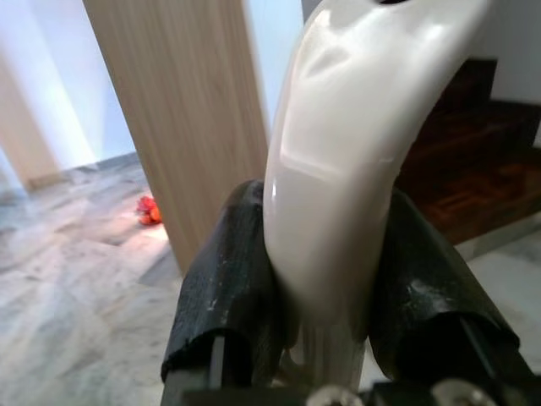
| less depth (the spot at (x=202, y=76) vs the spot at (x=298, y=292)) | the spot at (x=298, y=292) |
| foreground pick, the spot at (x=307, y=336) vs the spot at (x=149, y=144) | the spot at (x=307, y=336) |
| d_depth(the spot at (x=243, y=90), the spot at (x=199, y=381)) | 1022 millimeters |
